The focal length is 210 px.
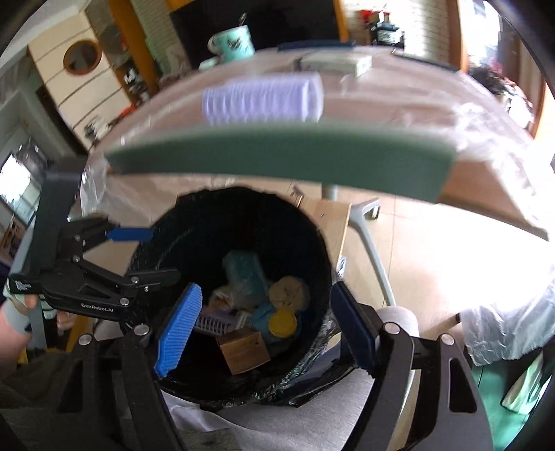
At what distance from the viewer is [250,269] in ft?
1.01

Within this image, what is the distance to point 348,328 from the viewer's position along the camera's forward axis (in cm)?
8.3

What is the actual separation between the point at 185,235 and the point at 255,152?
0.20 metres

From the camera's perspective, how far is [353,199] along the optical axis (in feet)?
3.28

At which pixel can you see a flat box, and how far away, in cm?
[336,62], 17.6 cm

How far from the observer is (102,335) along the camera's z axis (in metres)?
0.23

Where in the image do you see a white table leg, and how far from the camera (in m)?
[375,256], 0.700 m

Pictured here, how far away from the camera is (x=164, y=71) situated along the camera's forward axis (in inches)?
67.13

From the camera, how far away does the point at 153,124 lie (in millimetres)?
220

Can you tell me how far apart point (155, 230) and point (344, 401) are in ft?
0.99

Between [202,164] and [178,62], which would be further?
[178,62]

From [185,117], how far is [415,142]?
21.7 centimetres

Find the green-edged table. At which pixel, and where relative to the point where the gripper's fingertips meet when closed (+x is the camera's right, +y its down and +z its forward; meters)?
[277,156], offset (0.005, -0.079, -0.016)

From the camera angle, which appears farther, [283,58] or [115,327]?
[283,58]

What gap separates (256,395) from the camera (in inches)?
4.97

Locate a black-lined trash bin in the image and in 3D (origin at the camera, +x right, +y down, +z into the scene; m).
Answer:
[312, 243], at (0.044, 0.009, 0.202)

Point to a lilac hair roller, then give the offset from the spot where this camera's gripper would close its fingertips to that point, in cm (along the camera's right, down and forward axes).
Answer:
(262, 101), offset (-0.3, -11.0, -2.7)

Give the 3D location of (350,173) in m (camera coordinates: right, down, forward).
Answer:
(0.044, -0.032, 0.103)

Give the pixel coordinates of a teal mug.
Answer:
(234,41)

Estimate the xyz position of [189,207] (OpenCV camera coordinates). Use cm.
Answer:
(-9.9, -3.3, 26.3)

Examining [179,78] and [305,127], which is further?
[179,78]

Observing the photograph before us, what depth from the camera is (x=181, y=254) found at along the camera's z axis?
285 mm

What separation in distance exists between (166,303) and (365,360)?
268 mm
